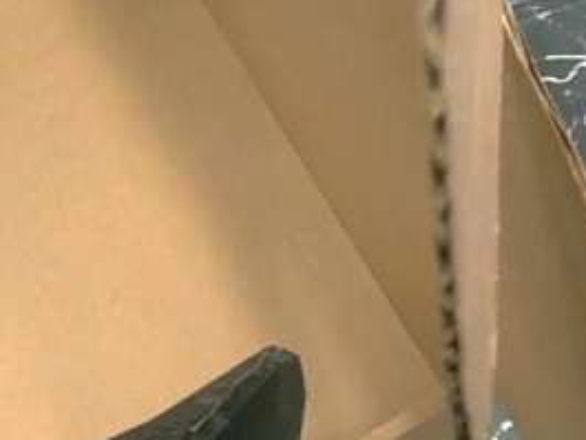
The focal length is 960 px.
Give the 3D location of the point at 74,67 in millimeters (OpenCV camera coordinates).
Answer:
(-80, -58, 394)

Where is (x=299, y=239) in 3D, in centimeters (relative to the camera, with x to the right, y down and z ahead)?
(0.4, 0.7, 35.4)

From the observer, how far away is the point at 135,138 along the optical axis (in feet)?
1.243

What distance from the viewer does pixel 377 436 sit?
263 mm

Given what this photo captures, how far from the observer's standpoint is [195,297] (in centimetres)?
35.0

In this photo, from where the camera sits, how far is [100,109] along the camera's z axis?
0.386m

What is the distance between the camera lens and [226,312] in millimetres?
346

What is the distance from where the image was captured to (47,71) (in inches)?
15.54

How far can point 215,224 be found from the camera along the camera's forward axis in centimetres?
36.1

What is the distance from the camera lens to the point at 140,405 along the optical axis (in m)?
0.336

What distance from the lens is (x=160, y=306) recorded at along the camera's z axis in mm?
350

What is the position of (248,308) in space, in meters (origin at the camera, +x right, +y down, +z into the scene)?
(-0.014, 0.031, 0.346)
